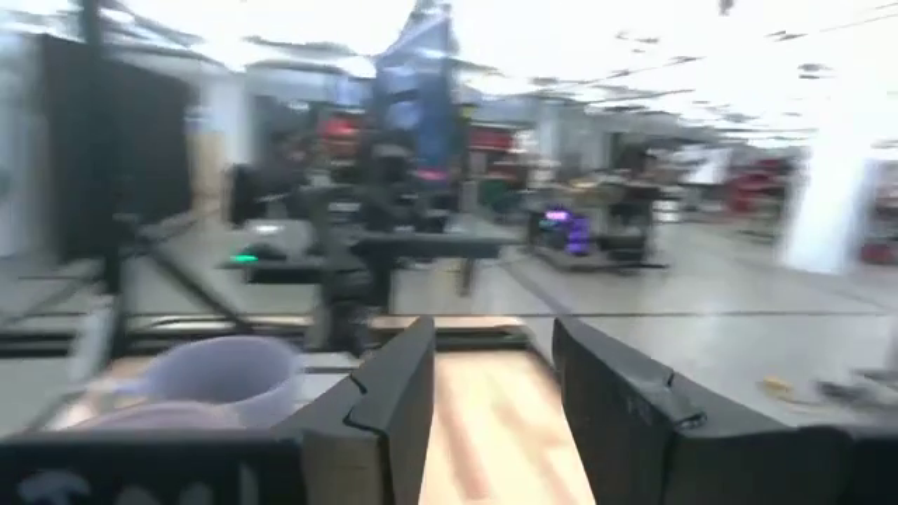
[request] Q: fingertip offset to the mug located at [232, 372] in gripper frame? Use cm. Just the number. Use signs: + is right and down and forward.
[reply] [-16, 13, 16]
